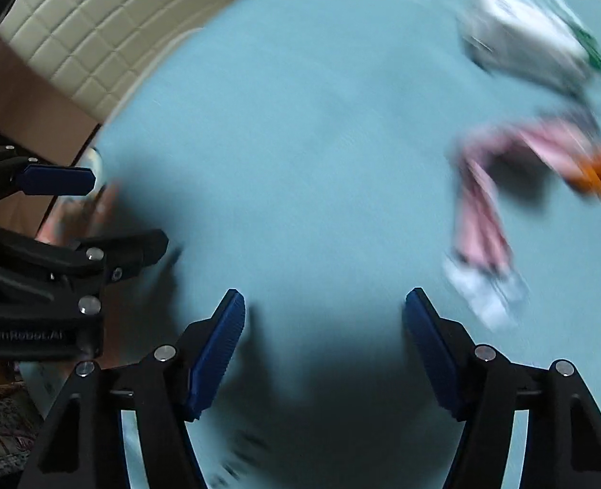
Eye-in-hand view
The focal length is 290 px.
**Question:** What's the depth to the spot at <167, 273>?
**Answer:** Roughly 14.7 cm from the viewpoint.

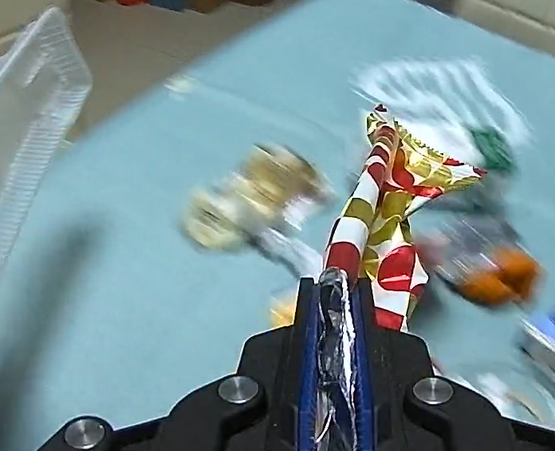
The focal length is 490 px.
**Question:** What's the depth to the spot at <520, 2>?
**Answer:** Roughly 57.8 cm from the viewpoint.

